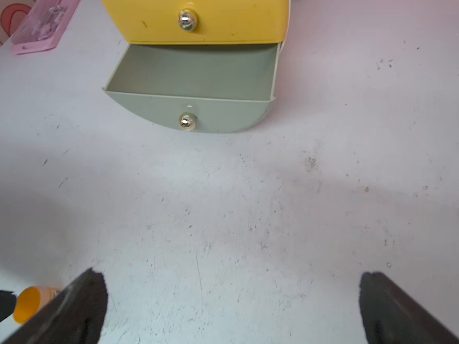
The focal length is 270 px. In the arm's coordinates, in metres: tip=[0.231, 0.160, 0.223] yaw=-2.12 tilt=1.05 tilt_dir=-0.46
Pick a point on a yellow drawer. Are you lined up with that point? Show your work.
Yellow drawer: at (240, 5)
Spot straight below the gripper: (269, 312)
Gap right in the image ≈ -0.009 m
Gap up in the image ≈ 0.282 m
Image right, in the arm's axes = (cos(yaw), sin(yaw)) = (cos(-2.12), sin(-2.12)) = (-0.522, -0.853)
Image up, in the arm's axes = (-sin(yaw), cos(yaw)) = (0.853, -0.522)
Move = gap right × image right + gap up × image up = -0.009 × (-0.522, -0.853) + 0.282 × (0.853, -0.522) = (0.245, -0.140) m
Goal = tip + move = (0.231, 0.160) + (0.245, -0.140) = (0.476, 0.020) m
Length of the move = √(0.245² + (-0.140)²) = 0.282 m
Lined up (within 0.02 m)? 0.282 ≥ 0.02, so no
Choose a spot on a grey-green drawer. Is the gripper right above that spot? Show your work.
Grey-green drawer: at (183, 99)
Spot straight below the gripper: (269, 312)
Gap right in the image ≈ -0.088 m
Gap up in the image ≈ 0.203 m
Image right, in the arm's axes = (cos(yaw), sin(yaw)) = (cos(-2.12), sin(-2.12)) = (-0.522, -0.853)
Image up, in the arm's axes = (-sin(yaw), cos(yaw)) = (0.853, -0.522)
Move = gap right × image right + gap up × image up = -0.088 × (-0.522, -0.853) + 0.203 × (0.853, -0.522) = (0.219, -0.031) m
Goal = tip + move = (0.231, 0.160) + (0.219, -0.031) = (0.450, 0.129) m
Length of the move = √(0.219² + (-0.031)²) = 0.221 m
Lined up (within 0.02 m)? 0.221 ≥ 0.02, so no
